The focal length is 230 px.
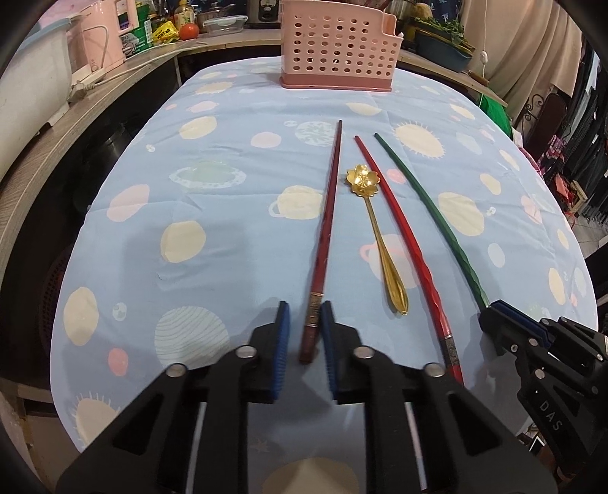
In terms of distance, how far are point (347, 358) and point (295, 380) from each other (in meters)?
0.046

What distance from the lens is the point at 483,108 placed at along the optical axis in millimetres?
633

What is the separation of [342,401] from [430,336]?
0.086m

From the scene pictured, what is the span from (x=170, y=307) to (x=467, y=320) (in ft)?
0.639

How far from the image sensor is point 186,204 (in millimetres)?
162

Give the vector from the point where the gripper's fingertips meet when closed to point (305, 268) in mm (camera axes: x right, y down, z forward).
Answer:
(0, -21, 11)

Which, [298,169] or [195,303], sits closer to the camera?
[195,303]

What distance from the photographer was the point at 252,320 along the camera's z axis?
0.404 feet

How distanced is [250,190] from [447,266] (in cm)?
15.8

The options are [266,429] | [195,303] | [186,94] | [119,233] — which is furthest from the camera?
[186,94]

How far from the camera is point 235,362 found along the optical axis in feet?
0.232

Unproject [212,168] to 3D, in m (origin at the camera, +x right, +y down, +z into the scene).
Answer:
(-0.080, -0.068, 0.184)

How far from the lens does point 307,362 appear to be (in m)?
0.113

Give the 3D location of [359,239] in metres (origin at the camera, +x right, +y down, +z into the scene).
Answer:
(0.037, -0.005, 0.155)

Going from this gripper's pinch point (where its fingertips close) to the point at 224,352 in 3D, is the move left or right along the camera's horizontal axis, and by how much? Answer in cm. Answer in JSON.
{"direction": "left", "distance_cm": 4.4}

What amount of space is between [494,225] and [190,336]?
0.877 ft

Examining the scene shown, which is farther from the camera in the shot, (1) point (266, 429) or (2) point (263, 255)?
(2) point (263, 255)

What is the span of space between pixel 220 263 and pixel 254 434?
0.104 meters

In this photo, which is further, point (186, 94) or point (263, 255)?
point (186, 94)

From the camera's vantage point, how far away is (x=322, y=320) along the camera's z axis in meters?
0.110

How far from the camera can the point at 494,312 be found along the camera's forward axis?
0.112 meters

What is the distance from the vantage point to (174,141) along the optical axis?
0.207 m

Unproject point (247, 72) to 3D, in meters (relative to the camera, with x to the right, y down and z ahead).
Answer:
(-0.107, -0.323, 0.335)

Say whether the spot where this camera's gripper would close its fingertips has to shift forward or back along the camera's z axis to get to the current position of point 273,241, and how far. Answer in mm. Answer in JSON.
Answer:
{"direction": "forward", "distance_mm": 20}

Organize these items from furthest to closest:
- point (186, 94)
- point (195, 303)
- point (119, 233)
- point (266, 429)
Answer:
point (186, 94) > point (119, 233) > point (195, 303) > point (266, 429)

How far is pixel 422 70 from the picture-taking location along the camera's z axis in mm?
479

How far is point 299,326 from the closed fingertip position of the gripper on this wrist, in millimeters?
12
